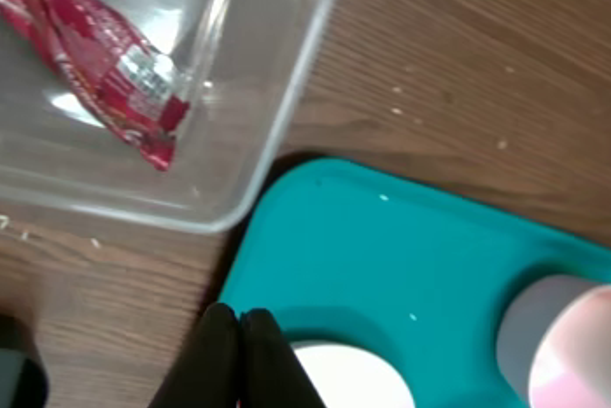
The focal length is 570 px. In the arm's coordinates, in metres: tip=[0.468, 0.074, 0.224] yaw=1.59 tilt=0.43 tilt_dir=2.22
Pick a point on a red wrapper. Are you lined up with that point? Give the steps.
Red wrapper: at (123, 77)
Going straight down, the gripper lands at: (98, 121)
Error right in the picture ≈ 0.013 m
Error up in the picture ≈ 0.020 m
Picture right, in the arm's axes = (cos(yaw), sin(yaw)) = (cos(1.59), sin(1.59)) = (-0.019, 1.000)
Picture up, in the arm's axes = (-sin(yaw), cos(yaw)) = (-1.000, -0.019)
Move = error right × picture right + error up × picture up = 0.013 × (-0.019, 1.000) + 0.020 × (-1.000, -0.019) = (-0.020, 0.013) m
New position = tip + move = (0.468, 0.074) + (-0.020, 0.013) = (0.448, 0.087) m
Distance to move = √((-0.020)² + 0.013²) = 0.024 m
Lined up (within 0.02 m)? 0.024 ≥ 0.02, so no
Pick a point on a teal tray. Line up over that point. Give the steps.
Teal tray: at (387, 267)
Going straight down, the gripper lands at: (98, 121)
Error right in the picture ≈ 0.196 m
Error up in the picture ≈ -0.123 m
Picture right, in the arm's axes = (cos(yaw), sin(yaw)) = (cos(1.59), sin(1.59)) = (-0.019, 1.000)
Picture up, in the arm's axes = (-sin(yaw), cos(yaw)) = (-1.000, -0.019)
Move = error right × picture right + error up × picture up = 0.196 × (-0.019, 1.000) + (-0.123) × (-1.000, -0.019) = (0.119, 0.198) m
New position = tip + move = (0.468, 0.074) + (0.119, 0.198) = (0.587, 0.272) m
Distance to move = √(0.119² + 0.198²) = 0.231 m
Lined up to begin with (within 0.02 m)? 0.231 ≥ 0.02, so no
